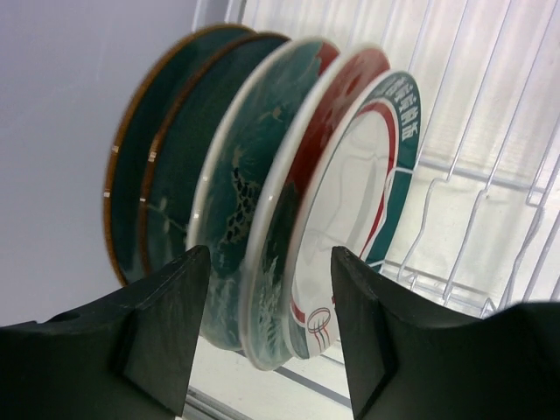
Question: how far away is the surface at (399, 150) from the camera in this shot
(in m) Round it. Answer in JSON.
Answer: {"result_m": 0.28}

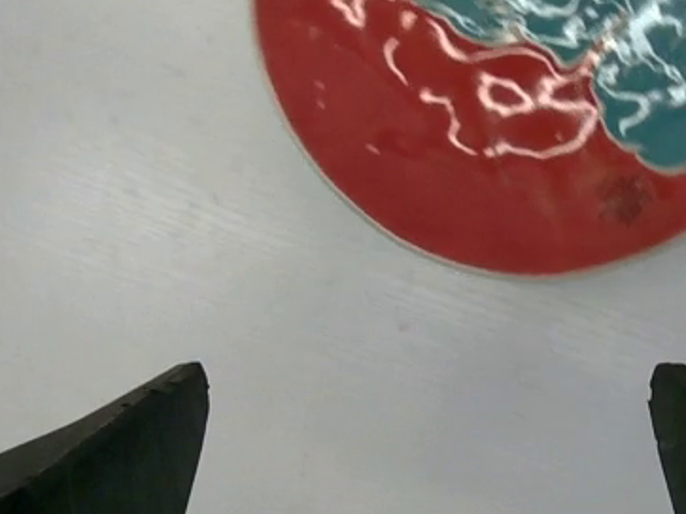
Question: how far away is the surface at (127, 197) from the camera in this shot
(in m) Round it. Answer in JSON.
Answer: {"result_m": 0.36}

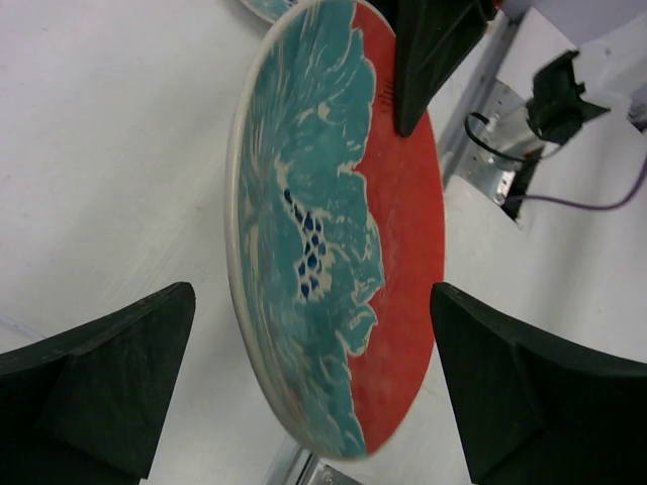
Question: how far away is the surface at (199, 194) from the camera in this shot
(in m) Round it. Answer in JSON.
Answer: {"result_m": 0.43}

